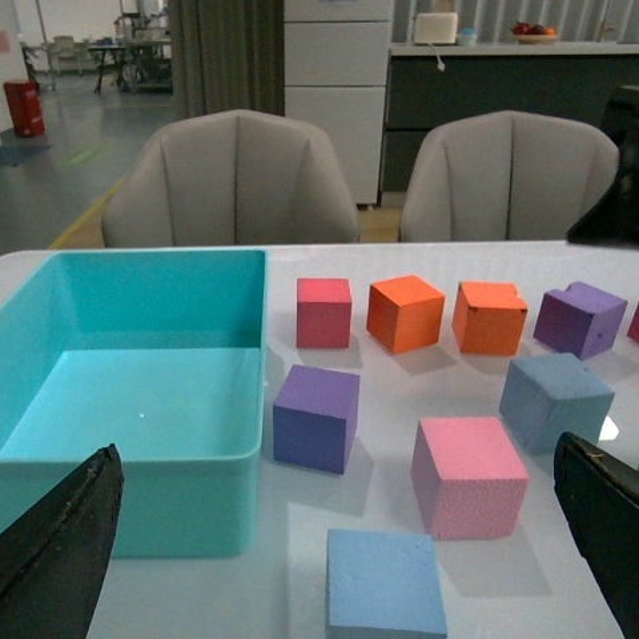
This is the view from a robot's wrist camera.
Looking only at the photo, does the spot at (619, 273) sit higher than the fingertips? yes
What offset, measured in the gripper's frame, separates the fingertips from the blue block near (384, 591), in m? right: 0.049 m, down: 0.191 m and forward: 0.094 m
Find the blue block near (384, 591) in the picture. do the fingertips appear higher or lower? higher
